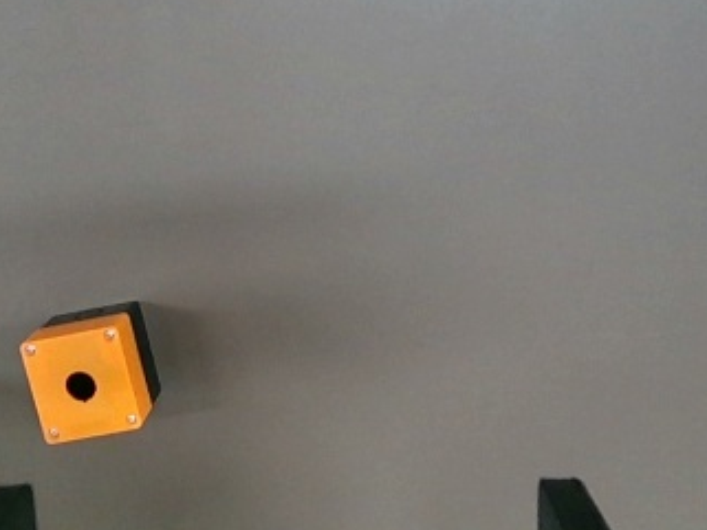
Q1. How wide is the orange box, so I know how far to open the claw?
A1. 86 millimetres.

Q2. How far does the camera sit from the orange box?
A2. 600 millimetres.

